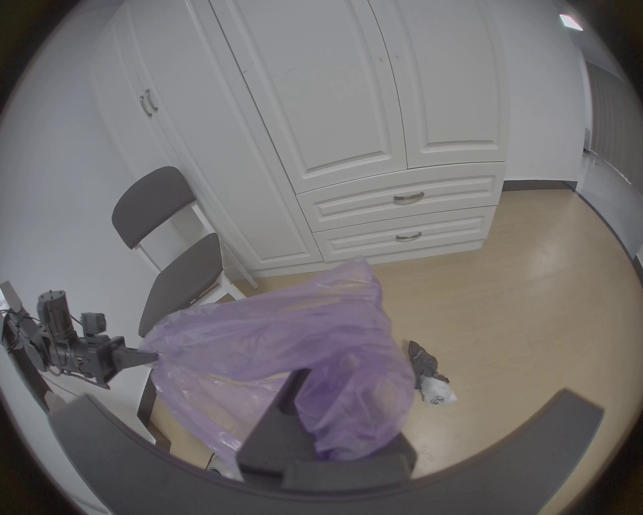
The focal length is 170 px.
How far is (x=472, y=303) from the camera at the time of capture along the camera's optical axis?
539 millimetres

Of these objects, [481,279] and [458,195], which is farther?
[481,279]

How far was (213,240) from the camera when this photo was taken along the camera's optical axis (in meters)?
0.62

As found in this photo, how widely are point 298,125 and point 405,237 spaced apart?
569 mm

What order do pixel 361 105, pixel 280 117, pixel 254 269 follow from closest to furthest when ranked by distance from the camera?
pixel 361 105 → pixel 280 117 → pixel 254 269

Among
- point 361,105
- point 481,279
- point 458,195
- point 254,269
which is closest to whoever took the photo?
point 361,105

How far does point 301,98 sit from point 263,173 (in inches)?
10.97

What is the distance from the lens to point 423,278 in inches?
27.57

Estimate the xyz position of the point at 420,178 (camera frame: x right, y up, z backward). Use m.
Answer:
(0.333, 0.267, -0.503)

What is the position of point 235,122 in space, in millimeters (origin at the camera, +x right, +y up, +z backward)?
(-276, 432, -433)

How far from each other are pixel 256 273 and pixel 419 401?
0.99 m

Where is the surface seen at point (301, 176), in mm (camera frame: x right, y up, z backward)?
(-70, 280, -562)

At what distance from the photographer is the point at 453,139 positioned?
391 millimetres

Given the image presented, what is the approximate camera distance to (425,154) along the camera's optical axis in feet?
1.47

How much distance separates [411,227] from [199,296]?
2.603ft

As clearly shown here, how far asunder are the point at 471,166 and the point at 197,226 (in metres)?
1.20

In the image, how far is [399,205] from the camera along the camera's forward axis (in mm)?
589

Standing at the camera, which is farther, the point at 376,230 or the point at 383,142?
the point at 376,230

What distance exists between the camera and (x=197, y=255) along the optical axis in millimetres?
566

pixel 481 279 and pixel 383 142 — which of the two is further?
pixel 481 279

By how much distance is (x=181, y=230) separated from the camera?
805 millimetres

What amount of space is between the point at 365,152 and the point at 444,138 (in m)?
0.26

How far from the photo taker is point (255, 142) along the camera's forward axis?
0.48 meters
